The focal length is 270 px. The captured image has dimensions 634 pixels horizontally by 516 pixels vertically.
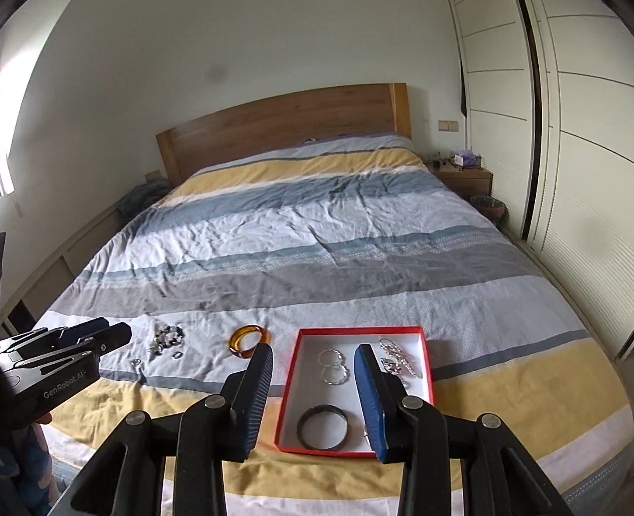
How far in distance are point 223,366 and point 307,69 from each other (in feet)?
6.09

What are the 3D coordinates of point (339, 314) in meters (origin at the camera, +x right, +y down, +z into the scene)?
(0.043, 0.107, 0.500)

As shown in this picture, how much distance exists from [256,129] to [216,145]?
31.7 cm

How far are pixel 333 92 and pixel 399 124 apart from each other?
0.50 m

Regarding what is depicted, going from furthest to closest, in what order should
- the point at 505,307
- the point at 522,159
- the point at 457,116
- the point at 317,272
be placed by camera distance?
the point at 457,116, the point at 522,159, the point at 317,272, the point at 505,307

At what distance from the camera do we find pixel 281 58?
1484 millimetres

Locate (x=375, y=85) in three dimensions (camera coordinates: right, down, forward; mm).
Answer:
(399, -1185, 1535)

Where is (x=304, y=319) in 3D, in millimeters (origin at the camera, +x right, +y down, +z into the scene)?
(-23, 117, 507)

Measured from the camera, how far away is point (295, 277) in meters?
0.63

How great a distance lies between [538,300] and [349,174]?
1076mm

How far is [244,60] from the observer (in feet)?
4.85

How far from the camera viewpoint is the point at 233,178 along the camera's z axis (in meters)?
1.47

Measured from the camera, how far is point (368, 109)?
63.98 inches

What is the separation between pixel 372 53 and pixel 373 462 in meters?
2.08

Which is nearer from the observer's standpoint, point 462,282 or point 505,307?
point 505,307

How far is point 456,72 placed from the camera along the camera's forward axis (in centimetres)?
145.4

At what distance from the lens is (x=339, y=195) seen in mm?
1066

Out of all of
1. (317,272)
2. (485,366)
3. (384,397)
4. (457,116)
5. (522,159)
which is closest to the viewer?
(384,397)

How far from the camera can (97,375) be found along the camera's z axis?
0.11 m

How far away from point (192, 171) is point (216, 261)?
1.45 metres

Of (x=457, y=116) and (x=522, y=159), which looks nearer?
(x=522, y=159)

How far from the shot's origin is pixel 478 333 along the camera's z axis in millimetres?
397

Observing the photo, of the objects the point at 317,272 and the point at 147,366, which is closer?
the point at 147,366
